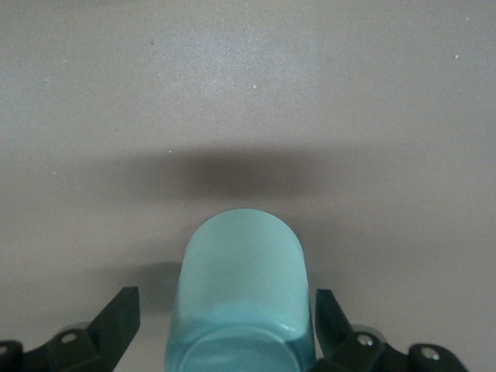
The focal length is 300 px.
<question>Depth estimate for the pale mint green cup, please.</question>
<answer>9.9 centimeters.</answer>
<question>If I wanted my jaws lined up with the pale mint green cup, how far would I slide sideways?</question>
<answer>0.8 centimeters to the right.</answer>
